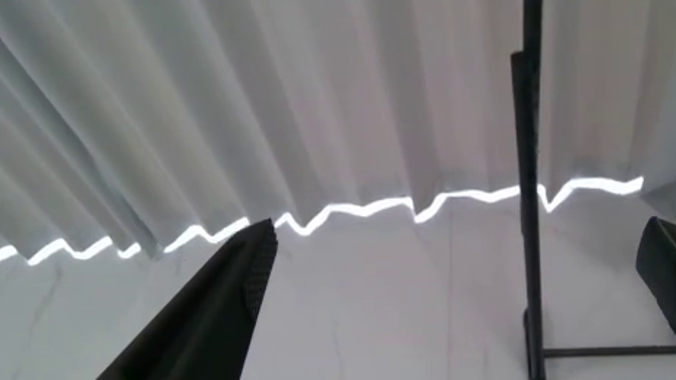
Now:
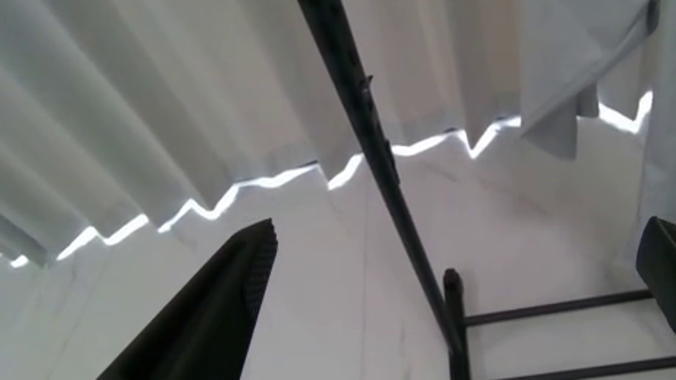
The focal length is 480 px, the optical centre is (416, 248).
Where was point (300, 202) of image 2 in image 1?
[388, 230]
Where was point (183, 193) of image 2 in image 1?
[283, 206]
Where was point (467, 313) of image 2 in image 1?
[545, 346]
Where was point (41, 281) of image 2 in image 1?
[149, 271]
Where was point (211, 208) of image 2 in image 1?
[304, 225]
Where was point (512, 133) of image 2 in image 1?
[587, 194]
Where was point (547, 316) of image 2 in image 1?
[618, 357]
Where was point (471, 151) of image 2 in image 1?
[548, 205]
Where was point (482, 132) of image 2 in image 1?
[558, 189]
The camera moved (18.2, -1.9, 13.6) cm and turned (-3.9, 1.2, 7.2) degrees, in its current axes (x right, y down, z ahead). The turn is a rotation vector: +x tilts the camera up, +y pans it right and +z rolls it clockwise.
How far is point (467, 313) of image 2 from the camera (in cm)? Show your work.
Match in image 1: (545, 346)
Lens distortion: small
With the camera's turn undone = (545, 346) rotated by (3.9, -1.2, -7.2) degrees = (542, 296)
Disparity in x = 542 - 467 = 75 px
Pixels from centre = 542 - 416 = 126 px
Depth = (focal length * move right - pixels from centre * move ahead) / disparity = (480 * 18.2 - 126 * 13.6) / 75 = (8736 - 1713.6) / 75 = 7022.4 / 75 = 93.6 cm
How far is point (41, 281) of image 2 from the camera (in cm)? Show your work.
Match in image 1: (149, 271)
Lens distortion: small
With the camera's turn undone = (149, 271) rotated by (3.9, -1.2, -7.2) degrees = (140, 273)
Disparity in x = 140 - 41 = 99 px
Pixels from centre = 140 - 416 = -276 px
Depth = (focal length * move right - pixels from centre * move ahead) / disparity = (480 * 18.2 - (-276) * 13.6) / 99 = (8736 - (-3753.6)) / 99 = 12489.6 / 99 = 126.2 cm
